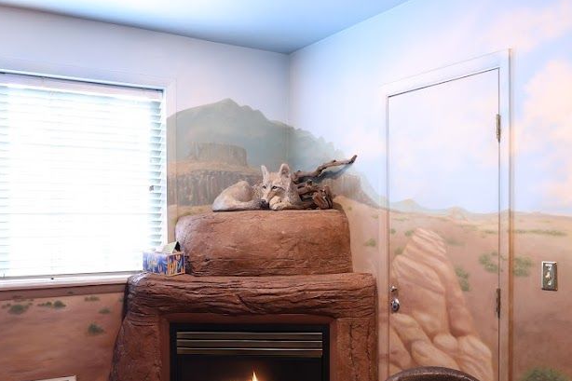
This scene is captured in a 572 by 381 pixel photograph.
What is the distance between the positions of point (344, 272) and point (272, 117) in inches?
54.6

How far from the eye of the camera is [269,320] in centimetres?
335

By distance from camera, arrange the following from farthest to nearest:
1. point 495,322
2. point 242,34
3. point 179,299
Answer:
point 242,34, point 179,299, point 495,322

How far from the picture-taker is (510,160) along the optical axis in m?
2.70

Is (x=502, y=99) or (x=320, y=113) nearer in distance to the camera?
(x=502, y=99)

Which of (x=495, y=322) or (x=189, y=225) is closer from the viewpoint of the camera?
(x=495, y=322)

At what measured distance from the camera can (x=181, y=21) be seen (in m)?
3.77

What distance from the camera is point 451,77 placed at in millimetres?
3026

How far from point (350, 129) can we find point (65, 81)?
181cm

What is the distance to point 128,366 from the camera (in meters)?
3.44

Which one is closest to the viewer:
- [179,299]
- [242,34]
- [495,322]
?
[495,322]

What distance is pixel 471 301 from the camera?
9.42 feet

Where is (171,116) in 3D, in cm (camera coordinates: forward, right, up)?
(402, -76, 48)

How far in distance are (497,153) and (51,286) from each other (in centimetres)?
264

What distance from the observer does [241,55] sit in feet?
14.0

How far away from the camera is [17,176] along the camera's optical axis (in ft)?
11.9

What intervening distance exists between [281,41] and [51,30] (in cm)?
146

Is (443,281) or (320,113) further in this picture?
(320,113)

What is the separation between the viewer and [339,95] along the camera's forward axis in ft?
12.8

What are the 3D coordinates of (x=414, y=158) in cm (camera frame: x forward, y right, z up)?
(327, 73, 17)

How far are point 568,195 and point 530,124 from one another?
379mm

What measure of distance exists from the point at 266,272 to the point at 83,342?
121 centimetres

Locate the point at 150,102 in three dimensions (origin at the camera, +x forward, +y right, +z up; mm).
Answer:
(4021, -899, 584)
